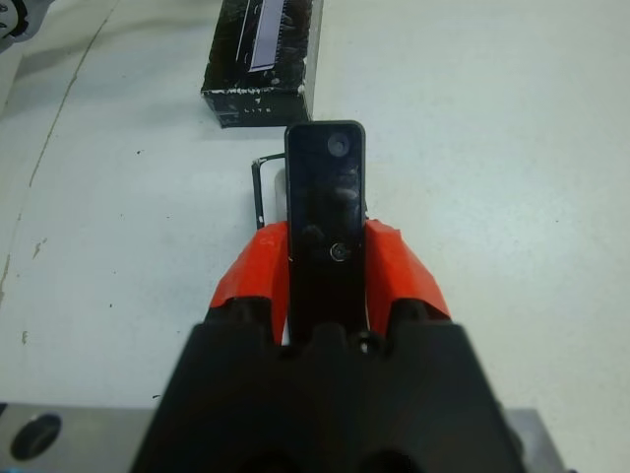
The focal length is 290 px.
Need depth of the spot at (143, 284) from the camera. Use inches.

I'd estimate 5.9 inches.

Would you say the spot at (160, 118) is behind the spot at (614, 167), depth-wise, from the camera's view?

Yep.

hey which is further back, the spot at (411, 287) or the spot at (162, 259)

Looks like the spot at (162, 259).

How far into the scene is the spot at (225, 131), counting from the camera? Use inches.

Close to 6.8 inches.

Checking: how far is the spot at (192, 124) from my camera right now? Use inches.

It's 6.9 inches away.

Give the 3D distance separating the spot at (143, 284) and the spot at (614, 167). Use inches.

approx 9.6 inches

